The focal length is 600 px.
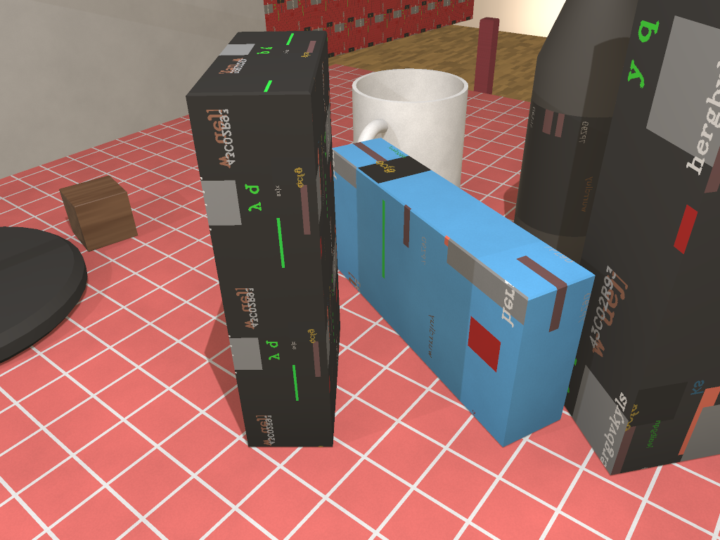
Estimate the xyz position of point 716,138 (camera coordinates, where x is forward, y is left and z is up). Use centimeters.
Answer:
(18.4, -10.9, 4.0)

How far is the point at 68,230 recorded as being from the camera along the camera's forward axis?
1.532ft

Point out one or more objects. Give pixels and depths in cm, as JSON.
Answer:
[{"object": "cube", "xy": [99, 212], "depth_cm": 43.1}]

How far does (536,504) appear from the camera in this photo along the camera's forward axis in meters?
0.258

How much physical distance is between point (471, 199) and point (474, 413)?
108mm

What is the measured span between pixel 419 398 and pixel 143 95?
65.8cm

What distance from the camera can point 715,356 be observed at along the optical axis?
238mm

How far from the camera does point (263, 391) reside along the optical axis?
0.872ft

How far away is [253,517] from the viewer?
25.6 centimetres

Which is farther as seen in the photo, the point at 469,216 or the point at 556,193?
the point at 556,193

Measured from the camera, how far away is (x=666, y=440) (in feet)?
0.863

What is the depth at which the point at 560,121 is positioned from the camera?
334 millimetres

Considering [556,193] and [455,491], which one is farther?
[556,193]

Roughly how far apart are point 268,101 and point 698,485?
244 millimetres

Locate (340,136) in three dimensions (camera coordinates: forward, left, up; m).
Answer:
(0.624, 0.020, 0.139)

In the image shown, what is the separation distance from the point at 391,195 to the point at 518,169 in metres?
0.271

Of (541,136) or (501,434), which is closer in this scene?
(501,434)

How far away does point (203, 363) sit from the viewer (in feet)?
1.105
